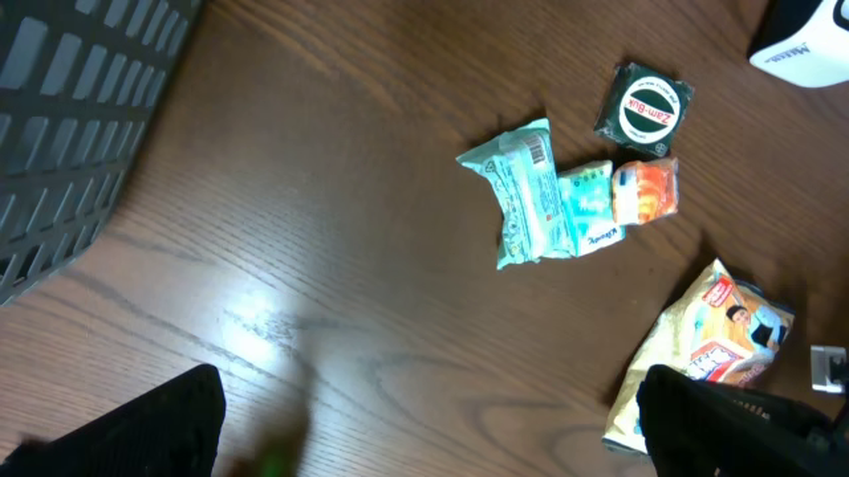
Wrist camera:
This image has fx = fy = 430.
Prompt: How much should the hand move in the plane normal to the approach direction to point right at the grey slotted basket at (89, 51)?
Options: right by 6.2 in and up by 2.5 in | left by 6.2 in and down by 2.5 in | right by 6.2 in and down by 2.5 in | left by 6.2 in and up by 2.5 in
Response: left by 6.2 in and up by 2.5 in

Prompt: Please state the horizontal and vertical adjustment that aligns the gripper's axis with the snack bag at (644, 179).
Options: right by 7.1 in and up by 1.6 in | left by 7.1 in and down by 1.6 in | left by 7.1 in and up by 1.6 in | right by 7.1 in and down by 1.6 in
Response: right by 7.1 in and down by 1.6 in

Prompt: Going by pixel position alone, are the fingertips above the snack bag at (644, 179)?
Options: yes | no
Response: no

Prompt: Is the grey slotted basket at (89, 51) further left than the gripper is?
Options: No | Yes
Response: Yes

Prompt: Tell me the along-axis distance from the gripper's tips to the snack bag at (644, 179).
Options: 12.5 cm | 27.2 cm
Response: 27.2 cm

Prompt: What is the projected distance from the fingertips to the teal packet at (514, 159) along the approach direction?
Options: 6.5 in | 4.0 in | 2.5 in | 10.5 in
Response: 10.5 in

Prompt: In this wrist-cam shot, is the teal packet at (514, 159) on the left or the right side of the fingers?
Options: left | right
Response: right

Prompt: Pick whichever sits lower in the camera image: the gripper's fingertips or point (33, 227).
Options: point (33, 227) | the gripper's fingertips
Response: the gripper's fingertips

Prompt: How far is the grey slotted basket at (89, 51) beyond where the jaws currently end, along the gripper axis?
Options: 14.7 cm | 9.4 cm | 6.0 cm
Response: 14.7 cm

